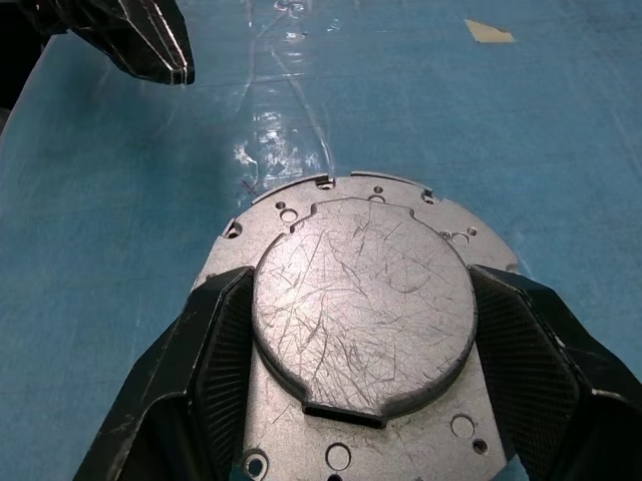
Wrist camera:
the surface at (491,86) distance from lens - 0.222 m
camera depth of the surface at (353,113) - 0.208 m
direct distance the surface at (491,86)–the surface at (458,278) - 0.172 m
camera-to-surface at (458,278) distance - 0.095 m
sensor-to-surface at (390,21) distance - 0.262 m
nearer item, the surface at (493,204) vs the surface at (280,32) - the surface at (493,204)
